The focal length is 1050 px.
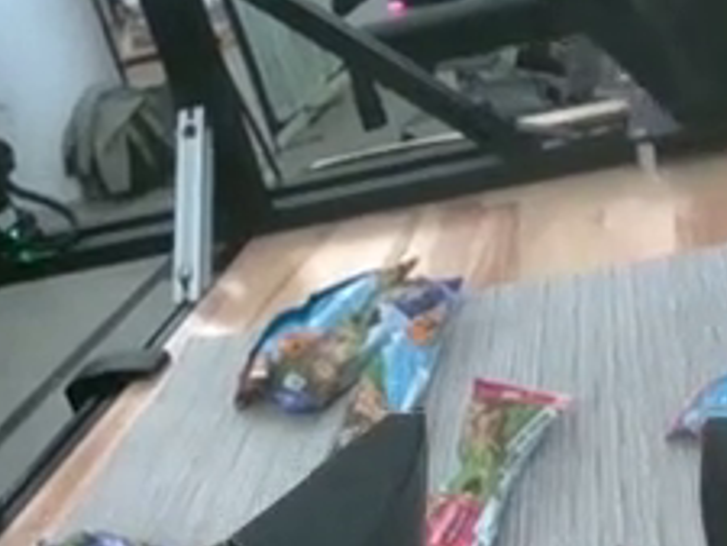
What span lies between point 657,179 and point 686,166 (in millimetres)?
27

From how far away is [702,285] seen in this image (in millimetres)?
521

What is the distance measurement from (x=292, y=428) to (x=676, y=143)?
0.357 meters

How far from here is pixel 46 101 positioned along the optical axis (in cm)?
404.5

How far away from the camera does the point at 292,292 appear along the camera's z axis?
2.283 ft

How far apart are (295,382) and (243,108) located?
31.8 centimetres

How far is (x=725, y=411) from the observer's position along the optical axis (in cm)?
38.7

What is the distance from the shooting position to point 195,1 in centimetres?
73.7

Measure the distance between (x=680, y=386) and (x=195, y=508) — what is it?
216mm

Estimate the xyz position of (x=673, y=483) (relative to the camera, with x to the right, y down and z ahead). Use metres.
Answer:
(0.115, 0.078, 0.380)

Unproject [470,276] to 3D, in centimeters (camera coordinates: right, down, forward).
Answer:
(6.5, 0.2, 62.6)

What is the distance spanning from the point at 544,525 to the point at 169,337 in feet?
1.165

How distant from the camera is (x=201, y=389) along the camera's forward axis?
57.6 cm

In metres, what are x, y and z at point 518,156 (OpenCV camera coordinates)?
(0.116, -0.086, 0.772)

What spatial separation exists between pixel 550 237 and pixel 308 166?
0.989 feet

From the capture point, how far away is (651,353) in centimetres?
47.4

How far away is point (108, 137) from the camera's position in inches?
160.88

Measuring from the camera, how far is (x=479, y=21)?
1.166 metres
